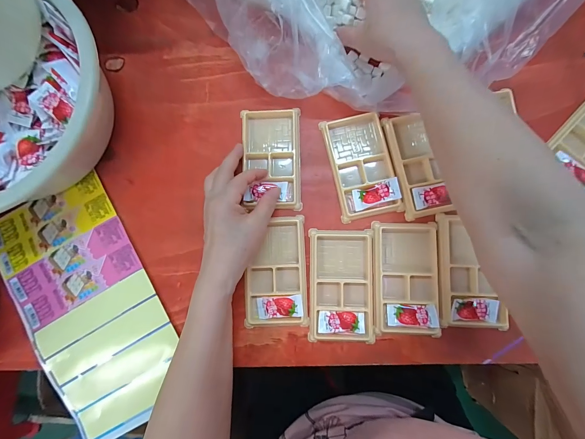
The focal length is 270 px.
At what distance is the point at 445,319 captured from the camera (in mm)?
326

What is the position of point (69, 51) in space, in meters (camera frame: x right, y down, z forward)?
(-0.257, -0.193, 0.312)

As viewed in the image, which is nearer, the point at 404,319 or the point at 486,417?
the point at 404,319

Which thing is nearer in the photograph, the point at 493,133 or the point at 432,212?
the point at 493,133

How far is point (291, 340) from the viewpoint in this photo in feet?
1.119

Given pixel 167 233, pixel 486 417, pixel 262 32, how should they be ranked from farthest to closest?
pixel 486 417 > pixel 167 233 > pixel 262 32

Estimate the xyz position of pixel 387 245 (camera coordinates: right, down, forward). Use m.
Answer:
(0.124, 0.034, 0.353)

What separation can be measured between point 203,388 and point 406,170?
13.61 inches

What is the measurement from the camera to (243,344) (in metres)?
0.343

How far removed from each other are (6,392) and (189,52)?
1.156m

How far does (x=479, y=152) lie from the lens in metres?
0.231

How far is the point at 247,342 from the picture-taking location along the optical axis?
1.127 ft

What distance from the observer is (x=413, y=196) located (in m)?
0.340

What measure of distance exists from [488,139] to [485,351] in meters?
0.256

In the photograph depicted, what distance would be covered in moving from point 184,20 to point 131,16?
0.271ft

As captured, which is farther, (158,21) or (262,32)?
(158,21)

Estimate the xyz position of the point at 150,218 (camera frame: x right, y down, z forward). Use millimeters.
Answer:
(-192, -1, 366)

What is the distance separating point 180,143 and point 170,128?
0.024 meters

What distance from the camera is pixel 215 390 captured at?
27.6cm

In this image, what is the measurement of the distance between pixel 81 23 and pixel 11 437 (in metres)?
1.292

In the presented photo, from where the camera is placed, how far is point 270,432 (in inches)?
18.36

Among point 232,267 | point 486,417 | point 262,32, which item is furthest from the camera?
point 486,417

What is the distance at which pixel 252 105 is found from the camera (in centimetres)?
37.7
